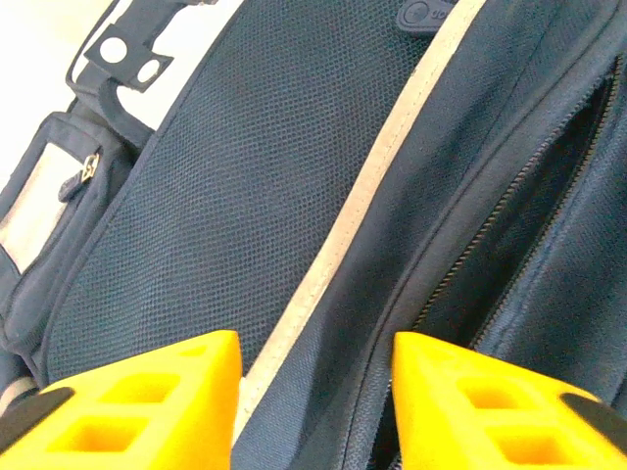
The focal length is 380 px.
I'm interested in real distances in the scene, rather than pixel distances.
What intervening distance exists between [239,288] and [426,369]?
0.075 metres

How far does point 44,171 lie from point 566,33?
304 mm

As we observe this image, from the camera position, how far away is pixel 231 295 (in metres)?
0.133

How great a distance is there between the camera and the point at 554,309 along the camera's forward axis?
10.2 cm

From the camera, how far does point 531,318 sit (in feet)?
0.331

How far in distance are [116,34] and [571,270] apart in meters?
0.248

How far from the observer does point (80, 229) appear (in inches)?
7.13

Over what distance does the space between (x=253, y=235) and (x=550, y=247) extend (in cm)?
9.0

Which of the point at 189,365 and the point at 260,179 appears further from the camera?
the point at 260,179

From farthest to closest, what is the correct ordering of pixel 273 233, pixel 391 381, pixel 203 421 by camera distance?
pixel 273 233
pixel 391 381
pixel 203 421

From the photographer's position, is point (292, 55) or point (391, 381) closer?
point (391, 381)

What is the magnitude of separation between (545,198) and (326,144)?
69 millimetres

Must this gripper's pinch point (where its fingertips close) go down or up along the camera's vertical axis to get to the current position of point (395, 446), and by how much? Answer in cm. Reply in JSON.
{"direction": "down", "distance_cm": 2.6}

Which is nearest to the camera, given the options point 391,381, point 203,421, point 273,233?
point 203,421

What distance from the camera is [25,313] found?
188 mm

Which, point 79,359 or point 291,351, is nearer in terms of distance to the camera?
point 291,351

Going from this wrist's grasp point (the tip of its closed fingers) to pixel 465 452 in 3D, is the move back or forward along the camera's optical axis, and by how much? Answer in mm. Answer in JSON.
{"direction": "back", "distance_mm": 40}

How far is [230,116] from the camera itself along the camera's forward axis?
0.154m

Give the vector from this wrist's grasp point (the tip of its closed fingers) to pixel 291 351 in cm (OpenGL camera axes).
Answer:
(-0.7, -0.6, -2.0)

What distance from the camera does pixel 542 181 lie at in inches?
4.08

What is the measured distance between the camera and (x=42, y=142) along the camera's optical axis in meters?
0.280

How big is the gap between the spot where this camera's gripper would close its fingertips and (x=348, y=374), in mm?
20

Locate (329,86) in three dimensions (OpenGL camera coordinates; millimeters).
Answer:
(6, 53, -139)

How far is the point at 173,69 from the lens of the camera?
0.189 m

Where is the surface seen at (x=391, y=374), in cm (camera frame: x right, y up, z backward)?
(2.0, -3.5, -9.6)

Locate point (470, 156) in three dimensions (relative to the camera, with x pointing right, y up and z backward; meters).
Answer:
(0.047, 0.023, -0.113)

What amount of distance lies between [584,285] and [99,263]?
0.174 metres
